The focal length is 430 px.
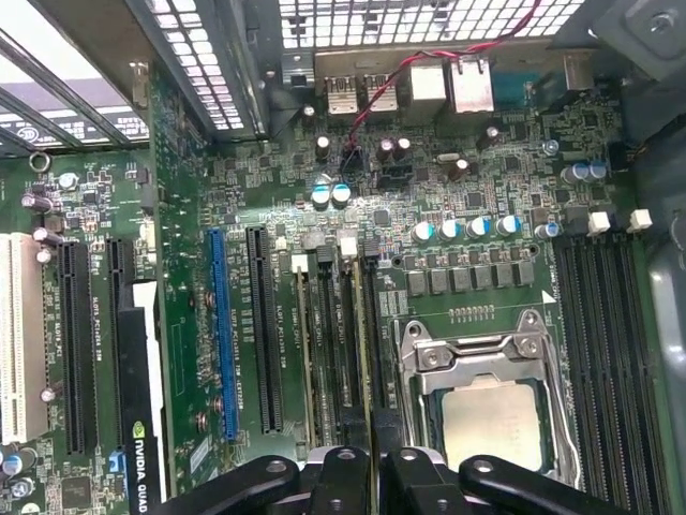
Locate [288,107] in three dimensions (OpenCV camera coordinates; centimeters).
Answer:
(-2.4, -7.2, 19.5)

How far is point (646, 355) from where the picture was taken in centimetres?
19.7

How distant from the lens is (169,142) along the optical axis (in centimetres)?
13.8

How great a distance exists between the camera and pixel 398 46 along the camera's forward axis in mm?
168

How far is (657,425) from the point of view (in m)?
0.196

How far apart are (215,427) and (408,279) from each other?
0.102m

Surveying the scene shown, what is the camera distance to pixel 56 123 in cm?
16.7

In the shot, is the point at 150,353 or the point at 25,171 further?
the point at 25,171

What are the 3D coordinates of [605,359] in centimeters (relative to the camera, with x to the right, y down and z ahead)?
(12.3, 4.5, 19.6)

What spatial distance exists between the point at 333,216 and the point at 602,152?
0.455 feet

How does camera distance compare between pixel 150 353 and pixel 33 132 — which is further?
pixel 33 132

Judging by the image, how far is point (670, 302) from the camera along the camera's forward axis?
0.657 ft

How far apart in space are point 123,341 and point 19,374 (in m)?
0.086

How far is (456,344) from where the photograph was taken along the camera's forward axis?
192 mm

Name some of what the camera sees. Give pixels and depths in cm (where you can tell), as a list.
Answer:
- processor socket (488, 387): 18.9 cm
- stick (362, 343)

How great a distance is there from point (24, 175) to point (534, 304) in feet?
0.798

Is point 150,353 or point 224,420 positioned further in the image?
point 224,420

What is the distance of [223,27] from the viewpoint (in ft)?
0.390
